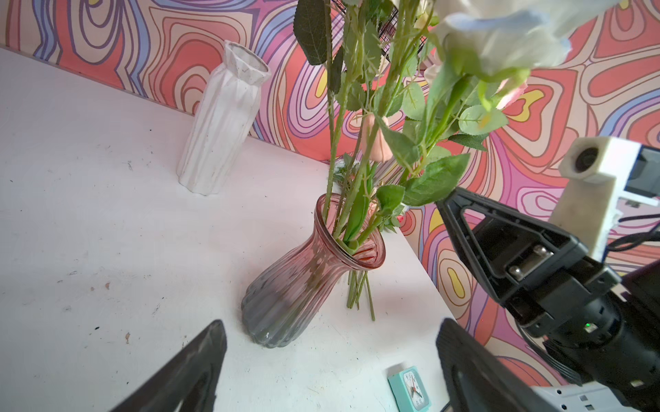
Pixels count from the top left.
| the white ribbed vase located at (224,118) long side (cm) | 24.6 |
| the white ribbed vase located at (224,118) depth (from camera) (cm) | 34.9 |
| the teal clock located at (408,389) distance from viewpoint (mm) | 404 |
